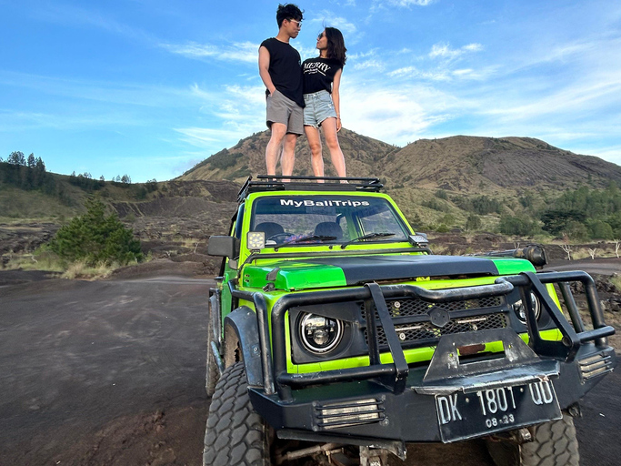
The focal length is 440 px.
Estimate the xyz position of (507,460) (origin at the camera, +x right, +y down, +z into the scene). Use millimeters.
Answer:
(1259, 1453, 2781)

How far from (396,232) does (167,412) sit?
285cm

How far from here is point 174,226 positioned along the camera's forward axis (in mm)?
49580

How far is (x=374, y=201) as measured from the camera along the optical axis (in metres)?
4.22

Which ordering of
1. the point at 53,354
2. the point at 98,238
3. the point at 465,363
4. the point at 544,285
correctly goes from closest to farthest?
the point at 465,363, the point at 544,285, the point at 53,354, the point at 98,238

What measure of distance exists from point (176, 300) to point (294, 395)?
11566 millimetres

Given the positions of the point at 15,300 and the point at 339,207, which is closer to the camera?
the point at 339,207

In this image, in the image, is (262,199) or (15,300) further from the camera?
(15,300)

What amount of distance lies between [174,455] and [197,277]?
15818 mm

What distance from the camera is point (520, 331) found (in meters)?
2.57

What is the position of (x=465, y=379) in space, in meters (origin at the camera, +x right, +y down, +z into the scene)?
(0.75, 0.71, 2.11)

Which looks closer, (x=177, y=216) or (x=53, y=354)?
(x=53, y=354)

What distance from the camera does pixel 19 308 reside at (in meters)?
12.0

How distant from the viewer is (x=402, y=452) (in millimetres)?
1930

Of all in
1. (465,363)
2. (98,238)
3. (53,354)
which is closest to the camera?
(465,363)

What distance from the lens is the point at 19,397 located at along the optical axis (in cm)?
512

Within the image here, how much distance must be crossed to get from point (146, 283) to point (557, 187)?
79.9 metres

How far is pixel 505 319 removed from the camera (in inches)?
101

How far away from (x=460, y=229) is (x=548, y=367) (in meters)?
37.7

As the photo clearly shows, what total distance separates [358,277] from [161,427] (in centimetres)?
272

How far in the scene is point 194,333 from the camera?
28.3 ft

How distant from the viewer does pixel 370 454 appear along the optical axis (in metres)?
2.10

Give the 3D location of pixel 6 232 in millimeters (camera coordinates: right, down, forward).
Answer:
(-27470, -40, 39587)
